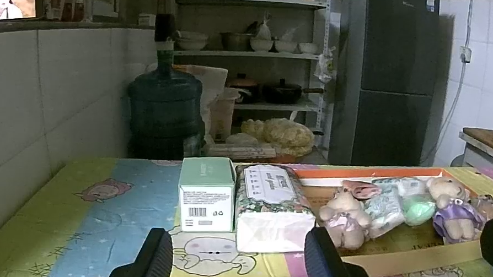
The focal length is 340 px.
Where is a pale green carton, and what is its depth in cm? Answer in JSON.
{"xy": [205, 193], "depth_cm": 38.6}
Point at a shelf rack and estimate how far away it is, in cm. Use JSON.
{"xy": [250, 49], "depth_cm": 212.3}
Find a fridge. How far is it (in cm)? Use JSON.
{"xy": [387, 71], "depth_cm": 196.8}
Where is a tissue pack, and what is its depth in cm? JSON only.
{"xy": [272, 209], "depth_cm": 35.3}
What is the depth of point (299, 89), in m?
2.244
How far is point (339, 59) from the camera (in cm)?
231.4
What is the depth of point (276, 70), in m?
2.339
